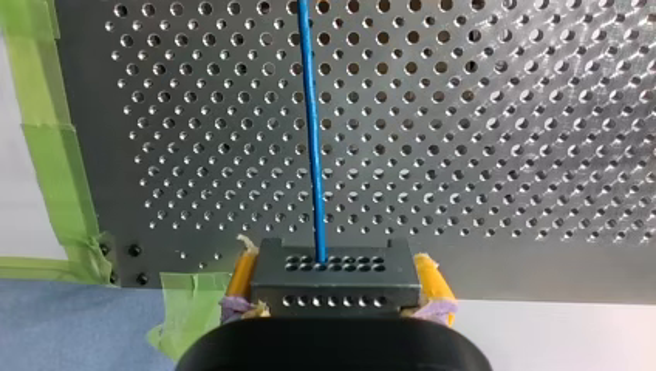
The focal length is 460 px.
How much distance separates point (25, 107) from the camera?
36.0cm

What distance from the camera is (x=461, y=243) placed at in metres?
0.382

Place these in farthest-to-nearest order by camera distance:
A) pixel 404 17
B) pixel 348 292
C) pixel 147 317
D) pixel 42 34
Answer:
pixel 147 317
pixel 42 34
pixel 404 17
pixel 348 292

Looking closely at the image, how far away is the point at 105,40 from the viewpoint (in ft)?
1.091

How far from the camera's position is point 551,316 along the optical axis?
1.464 ft

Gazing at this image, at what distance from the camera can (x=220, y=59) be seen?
0.332 m

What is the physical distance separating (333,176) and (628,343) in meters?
0.347

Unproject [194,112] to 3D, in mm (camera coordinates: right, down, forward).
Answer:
(-102, -65, 351)

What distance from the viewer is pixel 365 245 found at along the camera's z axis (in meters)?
0.391

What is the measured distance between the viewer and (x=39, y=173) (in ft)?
1.266

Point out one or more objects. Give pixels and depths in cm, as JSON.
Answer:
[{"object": "grey connector", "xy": [333, 291], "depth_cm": 11.2}]

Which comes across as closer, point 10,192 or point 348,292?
point 348,292

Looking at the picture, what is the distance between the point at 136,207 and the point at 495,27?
1.013 ft

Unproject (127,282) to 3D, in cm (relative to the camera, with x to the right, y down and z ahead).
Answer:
(-18.5, 7.6, 42.7)

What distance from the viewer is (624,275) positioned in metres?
0.384

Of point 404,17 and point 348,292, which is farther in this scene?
point 404,17

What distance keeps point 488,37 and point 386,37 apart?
67 mm

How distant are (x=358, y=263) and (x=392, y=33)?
23.8cm
